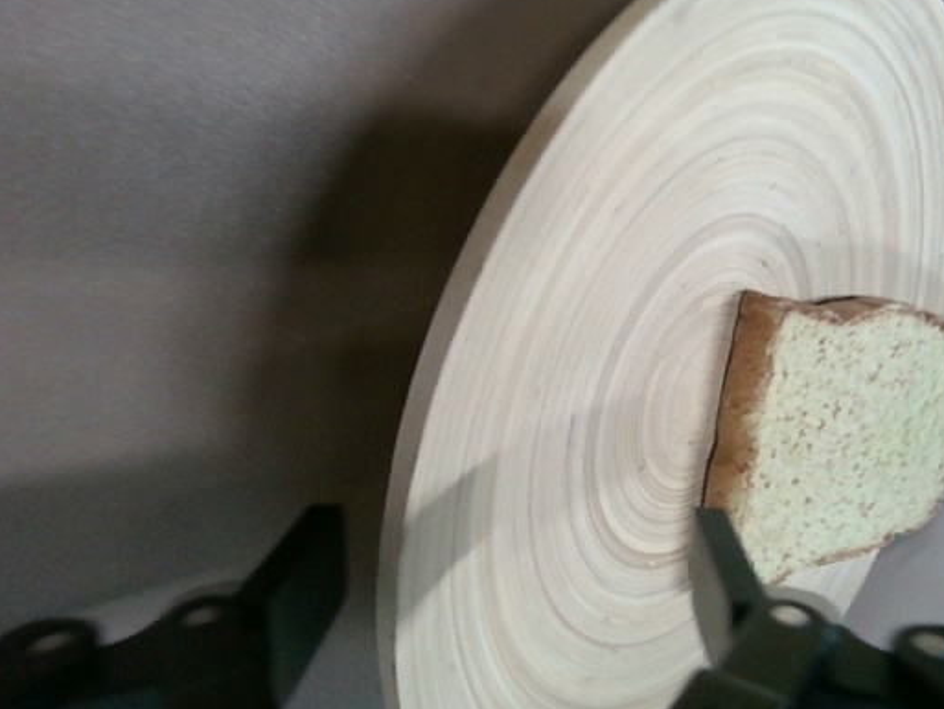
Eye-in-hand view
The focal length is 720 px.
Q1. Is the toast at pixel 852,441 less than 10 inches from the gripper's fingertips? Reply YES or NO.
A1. YES

